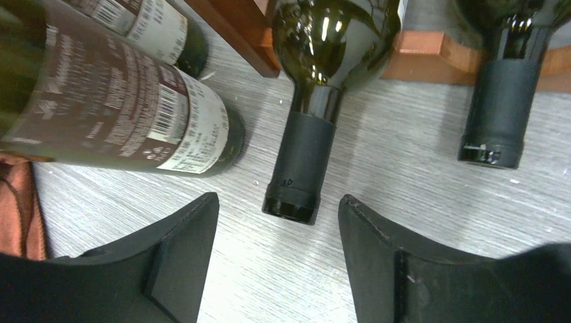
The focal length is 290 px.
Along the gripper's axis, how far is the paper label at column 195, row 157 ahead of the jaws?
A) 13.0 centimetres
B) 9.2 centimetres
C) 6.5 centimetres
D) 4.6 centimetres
D) 4.6 centimetres
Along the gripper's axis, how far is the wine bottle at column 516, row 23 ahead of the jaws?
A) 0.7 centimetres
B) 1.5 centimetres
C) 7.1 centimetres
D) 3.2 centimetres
C) 7.1 centimetres
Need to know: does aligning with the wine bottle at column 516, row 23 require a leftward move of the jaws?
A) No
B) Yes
A) No
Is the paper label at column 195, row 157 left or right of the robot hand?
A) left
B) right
A) left
